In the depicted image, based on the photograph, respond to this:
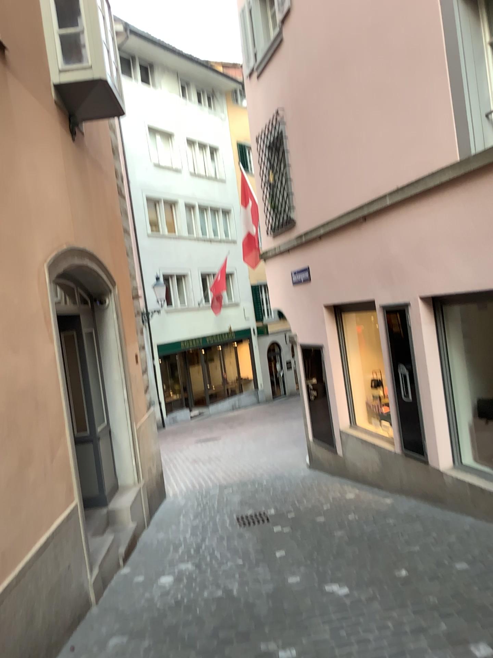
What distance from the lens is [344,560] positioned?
4477 millimetres

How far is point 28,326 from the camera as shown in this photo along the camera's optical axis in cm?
366

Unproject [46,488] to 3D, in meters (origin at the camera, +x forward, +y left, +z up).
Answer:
(3.63, 1.34, -1.07)

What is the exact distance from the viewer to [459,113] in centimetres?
451

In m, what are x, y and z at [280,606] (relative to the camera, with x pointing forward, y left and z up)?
(3.82, -0.23, -1.95)

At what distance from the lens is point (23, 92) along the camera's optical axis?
410 cm

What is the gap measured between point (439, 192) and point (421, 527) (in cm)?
296

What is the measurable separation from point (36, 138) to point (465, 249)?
3.59 meters

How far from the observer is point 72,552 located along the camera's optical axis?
3967 mm

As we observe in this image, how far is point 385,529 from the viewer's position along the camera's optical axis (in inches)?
196

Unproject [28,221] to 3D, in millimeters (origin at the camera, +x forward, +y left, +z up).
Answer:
(3908, 1565, 756)

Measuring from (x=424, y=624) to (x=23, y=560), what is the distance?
2344mm

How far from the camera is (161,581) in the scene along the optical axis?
14.8 ft

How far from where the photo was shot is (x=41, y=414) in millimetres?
3674

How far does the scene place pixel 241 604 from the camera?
3.93 m

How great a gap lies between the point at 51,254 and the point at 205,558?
9.81 feet
